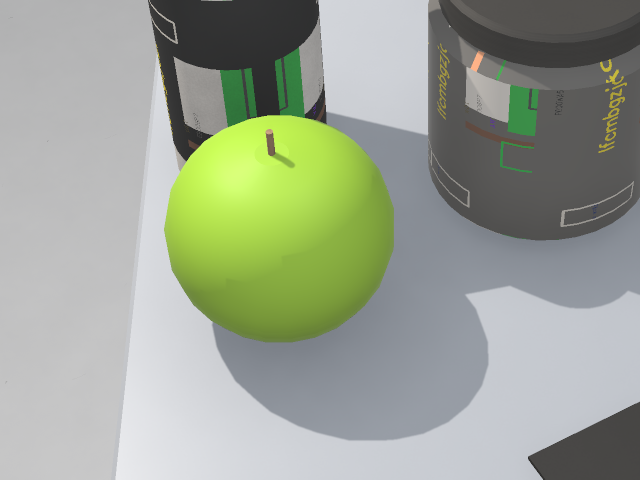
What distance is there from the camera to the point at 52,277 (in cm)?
159.5

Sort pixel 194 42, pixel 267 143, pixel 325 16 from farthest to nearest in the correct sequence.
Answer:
pixel 325 16 → pixel 194 42 → pixel 267 143

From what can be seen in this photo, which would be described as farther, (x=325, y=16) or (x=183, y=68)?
(x=325, y=16)

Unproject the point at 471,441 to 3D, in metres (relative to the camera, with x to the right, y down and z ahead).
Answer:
(0.052, 0.069, 0.501)

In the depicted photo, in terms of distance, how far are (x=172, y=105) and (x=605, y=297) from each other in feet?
0.588

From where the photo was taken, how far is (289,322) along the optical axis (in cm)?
49.5

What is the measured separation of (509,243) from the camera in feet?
1.837

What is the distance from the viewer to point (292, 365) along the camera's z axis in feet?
1.727

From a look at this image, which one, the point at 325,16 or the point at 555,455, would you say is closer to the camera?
the point at 555,455

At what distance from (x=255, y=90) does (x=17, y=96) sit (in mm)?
1313

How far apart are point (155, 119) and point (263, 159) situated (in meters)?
0.138

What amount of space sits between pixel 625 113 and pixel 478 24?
0.064 metres

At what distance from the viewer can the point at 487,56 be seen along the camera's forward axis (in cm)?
50.1

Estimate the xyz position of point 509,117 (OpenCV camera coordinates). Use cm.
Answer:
(6.6, -4.3, 50.9)

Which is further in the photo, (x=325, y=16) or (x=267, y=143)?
(x=325, y=16)

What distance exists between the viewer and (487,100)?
509mm

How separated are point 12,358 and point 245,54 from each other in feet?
3.481

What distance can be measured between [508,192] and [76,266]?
1.120 metres

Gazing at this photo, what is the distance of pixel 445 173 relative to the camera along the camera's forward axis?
557 millimetres

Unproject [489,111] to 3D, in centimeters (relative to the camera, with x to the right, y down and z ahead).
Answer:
(6.0, -4.5, 51.2)

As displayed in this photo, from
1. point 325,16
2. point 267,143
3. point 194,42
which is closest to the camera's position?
point 267,143

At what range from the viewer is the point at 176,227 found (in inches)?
19.66

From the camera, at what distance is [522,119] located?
50.8cm
